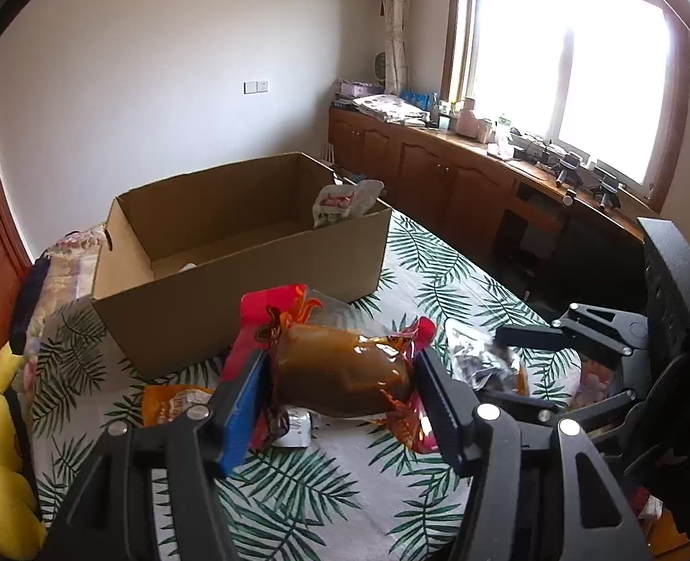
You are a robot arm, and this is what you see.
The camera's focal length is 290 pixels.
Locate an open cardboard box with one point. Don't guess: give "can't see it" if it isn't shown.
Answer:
(253, 267)
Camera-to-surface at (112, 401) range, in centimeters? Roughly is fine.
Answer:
The camera is 22 centimetres from the surface at (112, 401).
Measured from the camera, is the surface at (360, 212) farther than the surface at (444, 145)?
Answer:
no
